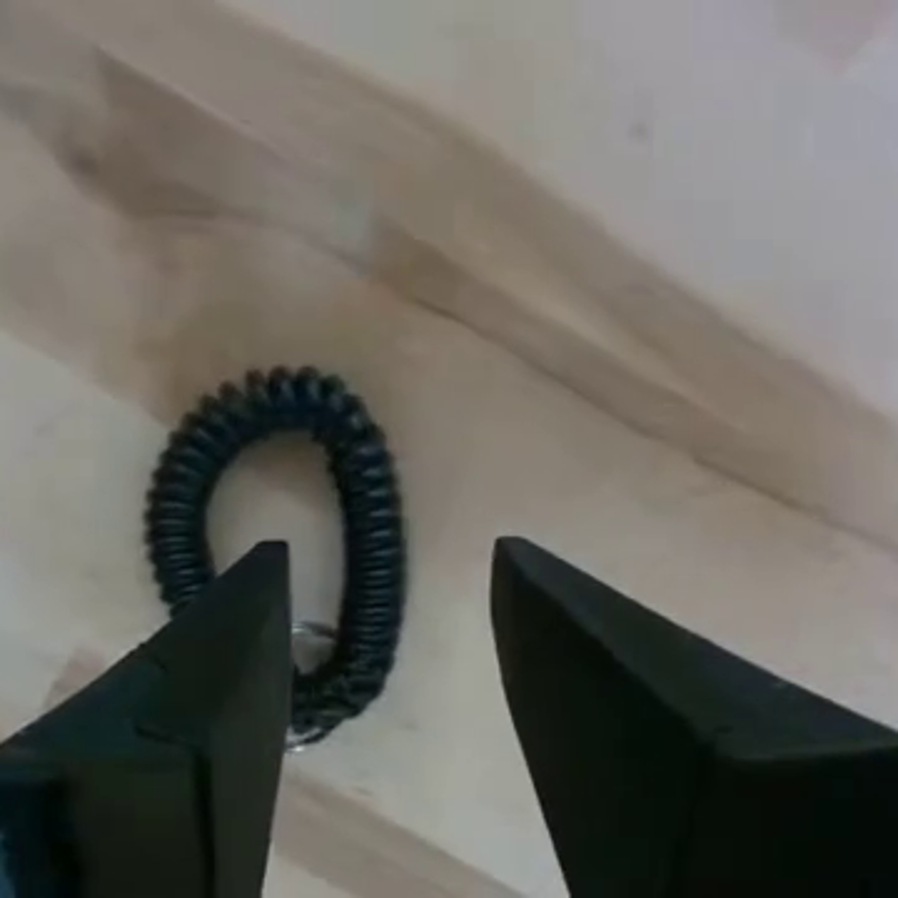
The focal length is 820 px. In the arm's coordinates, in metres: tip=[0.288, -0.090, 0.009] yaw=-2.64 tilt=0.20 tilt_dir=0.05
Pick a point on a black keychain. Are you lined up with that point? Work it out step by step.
Black keychain: at (372, 550)
Going straight down, the gripper lands at: (420, 527)
Offset right in the picture: about -0.007 m
Offset up in the picture: about -0.002 m
Picture right, in the arm's axes = (cos(yaw), sin(yaw)) = (cos(-2.64), sin(-2.64)) = (-0.877, -0.481)
Picture up, in the arm's axes = (-sin(yaw), cos(yaw)) = (0.481, -0.877)
Move = offset right * picture right + offset up * picture up = -0.007 * (-0.877, -0.481) + (-0.002) * (0.481, -0.877) = (0.005, 0.005) m
Goal = tip + move = (0.288, -0.090) + (0.005, 0.005) = (0.293, -0.085) m
Length of the move = sqrt(0.005^2 + 0.005^2) = 0.007 m
Lined up (within 0.02 m)? 0.007 < 0.02, so yes
